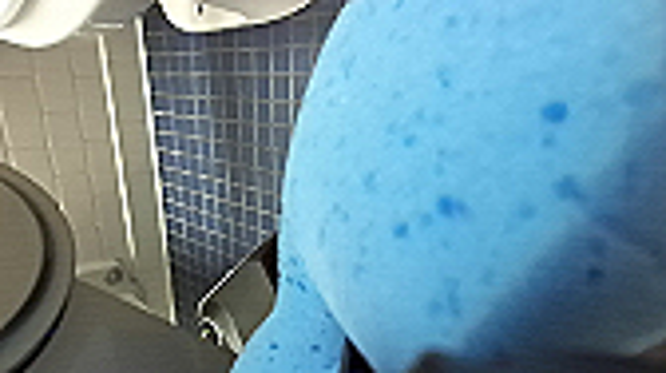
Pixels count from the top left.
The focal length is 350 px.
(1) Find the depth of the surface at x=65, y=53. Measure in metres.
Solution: About 0.837 m
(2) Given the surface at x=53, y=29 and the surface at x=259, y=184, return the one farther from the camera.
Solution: The surface at x=259, y=184
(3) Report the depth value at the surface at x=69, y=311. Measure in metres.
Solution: About 0.175 m
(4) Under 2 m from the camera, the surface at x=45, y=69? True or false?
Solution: True
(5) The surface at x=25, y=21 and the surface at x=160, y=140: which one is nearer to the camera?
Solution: The surface at x=25, y=21
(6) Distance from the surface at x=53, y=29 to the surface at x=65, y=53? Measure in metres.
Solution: About 0.577 m
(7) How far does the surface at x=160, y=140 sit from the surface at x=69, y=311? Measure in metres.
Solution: About 0.942 m
